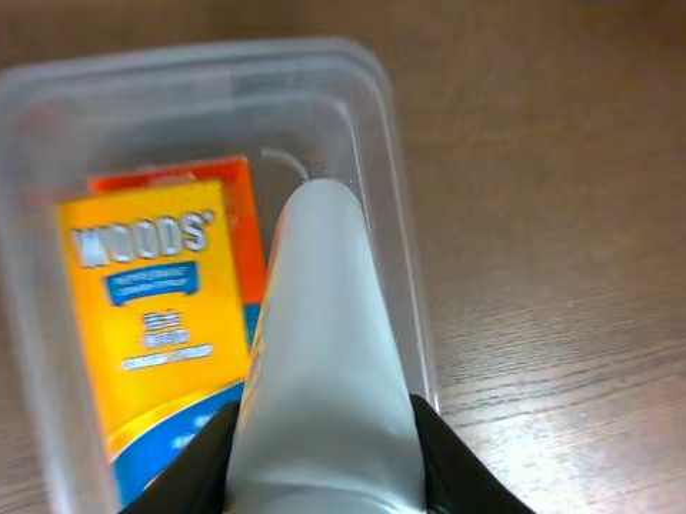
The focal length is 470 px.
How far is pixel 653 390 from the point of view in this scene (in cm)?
32.0

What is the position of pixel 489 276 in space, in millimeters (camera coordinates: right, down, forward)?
(90, 12, 288)

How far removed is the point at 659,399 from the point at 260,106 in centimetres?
32.6

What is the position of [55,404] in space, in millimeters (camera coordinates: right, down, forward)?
(-149, 77, 234)

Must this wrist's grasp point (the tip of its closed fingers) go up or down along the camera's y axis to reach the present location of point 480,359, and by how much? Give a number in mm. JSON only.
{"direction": "down", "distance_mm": 29}

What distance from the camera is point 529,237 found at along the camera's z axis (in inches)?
11.52

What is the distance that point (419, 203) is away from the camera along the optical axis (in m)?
0.275

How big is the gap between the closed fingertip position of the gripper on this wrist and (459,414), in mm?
216

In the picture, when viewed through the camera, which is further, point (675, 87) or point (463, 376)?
point (675, 87)

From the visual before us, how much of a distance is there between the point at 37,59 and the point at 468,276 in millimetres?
260

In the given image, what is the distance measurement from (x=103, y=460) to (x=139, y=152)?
0.149 meters

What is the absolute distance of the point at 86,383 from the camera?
162mm

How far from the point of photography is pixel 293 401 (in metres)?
0.068

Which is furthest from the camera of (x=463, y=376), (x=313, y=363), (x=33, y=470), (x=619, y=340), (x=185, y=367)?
(x=619, y=340)

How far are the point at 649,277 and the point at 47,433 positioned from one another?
37.6 centimetres

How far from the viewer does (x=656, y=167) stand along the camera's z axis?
311 mm

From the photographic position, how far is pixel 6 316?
227mm

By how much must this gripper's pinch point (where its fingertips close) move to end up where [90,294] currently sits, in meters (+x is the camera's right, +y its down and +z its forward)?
(-0.082, -0.021, 0.060)

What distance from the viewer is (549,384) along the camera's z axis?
301 millimetres

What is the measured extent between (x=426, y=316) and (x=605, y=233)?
133 millimetres

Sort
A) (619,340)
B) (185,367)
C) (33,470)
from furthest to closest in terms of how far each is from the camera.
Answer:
(619,340), (33,470), (185,367)

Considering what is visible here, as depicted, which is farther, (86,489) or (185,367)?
(86,489)

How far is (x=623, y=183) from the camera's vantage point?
1.005ft

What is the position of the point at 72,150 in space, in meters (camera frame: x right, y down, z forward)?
(-0.138, -0.054, 0.231)

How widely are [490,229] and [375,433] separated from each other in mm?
239

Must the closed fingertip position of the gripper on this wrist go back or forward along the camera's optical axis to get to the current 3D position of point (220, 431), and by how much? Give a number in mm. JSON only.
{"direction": "back", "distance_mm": 17}

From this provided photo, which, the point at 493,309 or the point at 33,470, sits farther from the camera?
the point at 493,309
